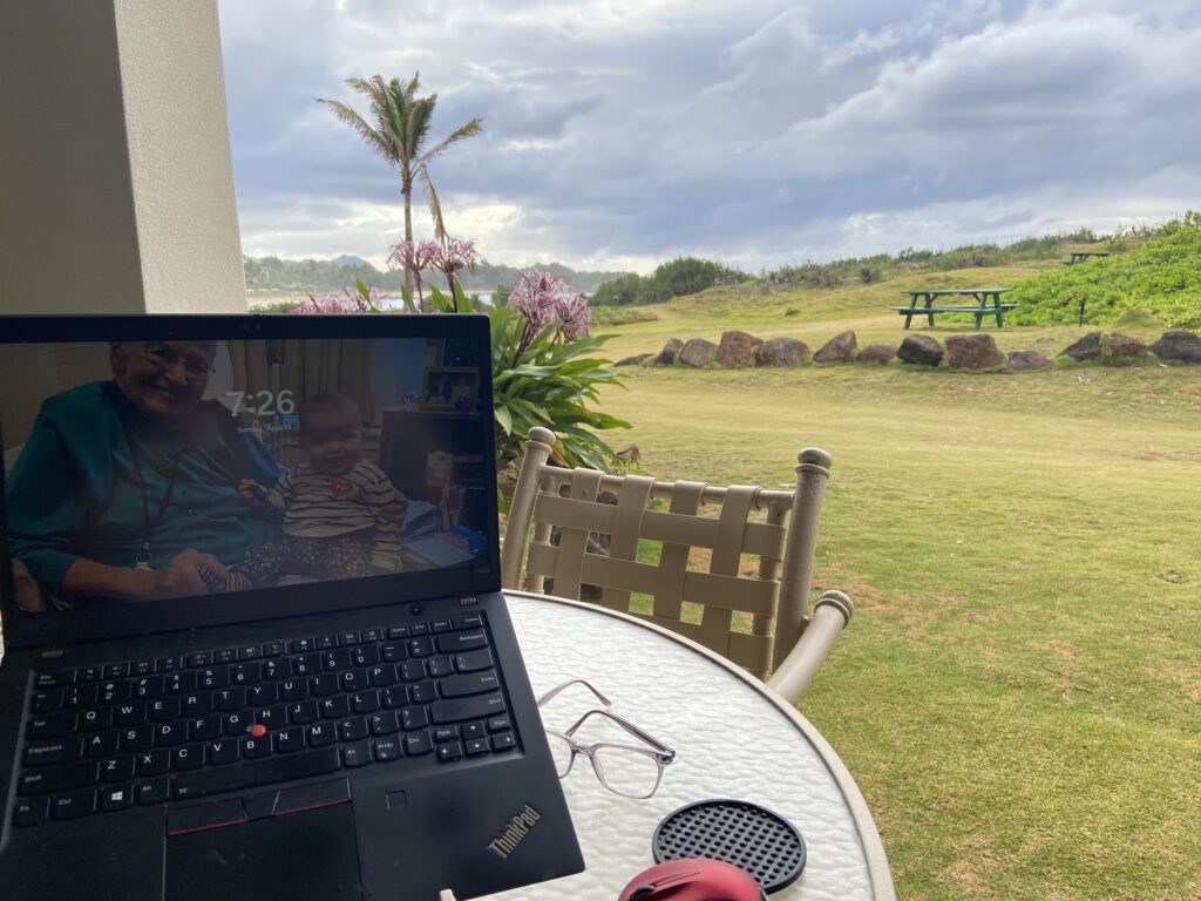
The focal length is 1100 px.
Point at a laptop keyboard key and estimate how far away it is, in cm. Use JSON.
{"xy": [256, 773], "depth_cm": 63.0}
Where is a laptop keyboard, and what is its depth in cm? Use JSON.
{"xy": [258, 717], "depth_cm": 65.6}
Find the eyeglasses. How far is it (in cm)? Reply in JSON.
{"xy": [609, 753], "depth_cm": 76.1}
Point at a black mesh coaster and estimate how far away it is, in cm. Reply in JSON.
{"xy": [734, 840], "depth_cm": 64.0}
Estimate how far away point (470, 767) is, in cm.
65.1
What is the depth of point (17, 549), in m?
0.677
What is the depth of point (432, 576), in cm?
75.2
